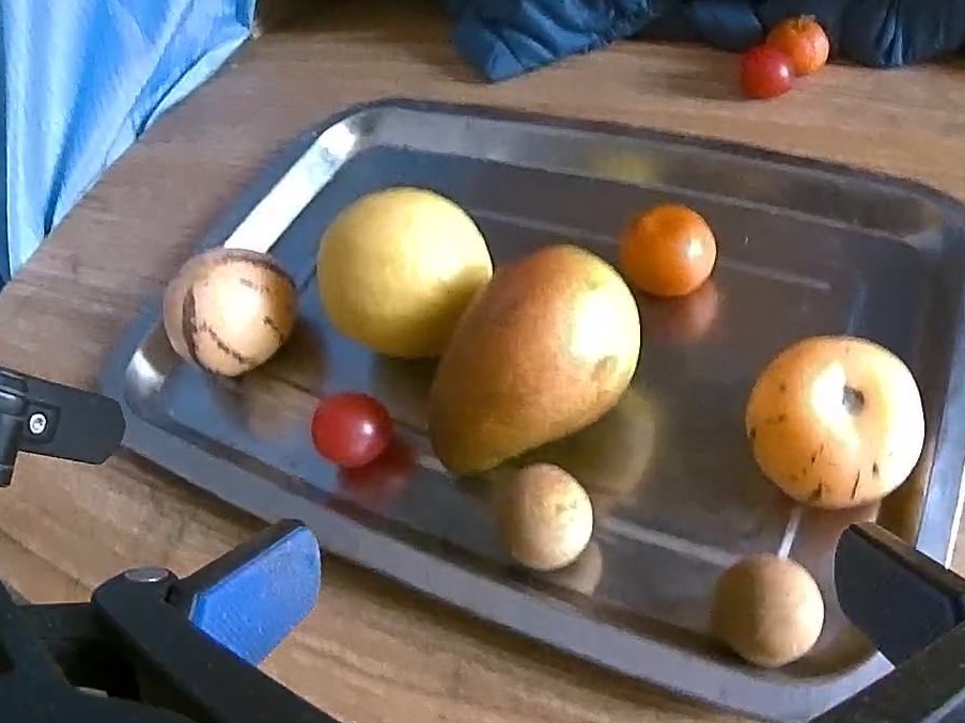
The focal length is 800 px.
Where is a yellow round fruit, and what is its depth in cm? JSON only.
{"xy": [402, 268], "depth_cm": 24.4}
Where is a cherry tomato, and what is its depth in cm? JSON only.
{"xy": [349, 427], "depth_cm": 24.1}
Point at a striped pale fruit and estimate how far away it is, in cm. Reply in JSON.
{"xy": [229, 309], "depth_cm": 26.1}
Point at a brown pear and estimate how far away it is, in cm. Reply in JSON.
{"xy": [535, 355], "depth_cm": 21.4}
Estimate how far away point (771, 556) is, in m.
0.193
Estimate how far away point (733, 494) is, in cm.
22.7
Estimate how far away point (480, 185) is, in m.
0.334
